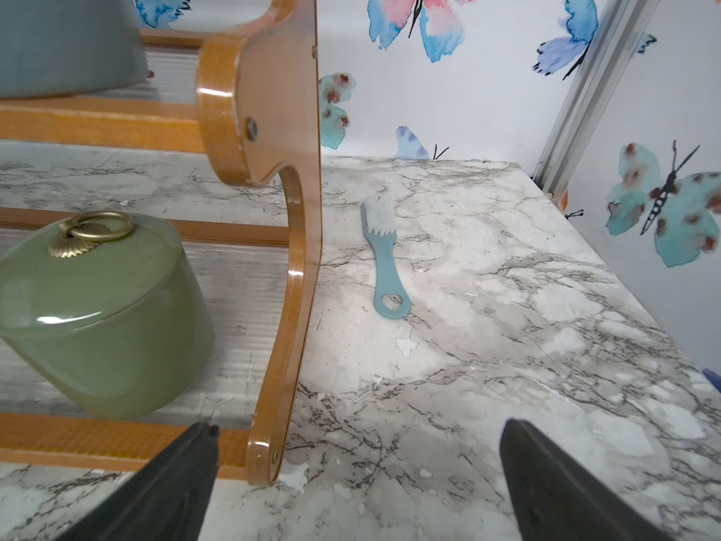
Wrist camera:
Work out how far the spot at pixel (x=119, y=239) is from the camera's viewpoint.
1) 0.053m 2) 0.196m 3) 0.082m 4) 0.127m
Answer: 4)
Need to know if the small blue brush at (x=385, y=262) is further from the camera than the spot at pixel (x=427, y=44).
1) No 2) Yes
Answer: 1)
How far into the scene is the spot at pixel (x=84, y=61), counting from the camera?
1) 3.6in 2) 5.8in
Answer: 1)
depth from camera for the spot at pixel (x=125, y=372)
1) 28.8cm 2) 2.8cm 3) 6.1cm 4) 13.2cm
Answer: 4)
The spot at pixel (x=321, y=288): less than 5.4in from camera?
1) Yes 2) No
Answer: 2)
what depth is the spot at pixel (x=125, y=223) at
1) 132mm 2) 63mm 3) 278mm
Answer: 1)
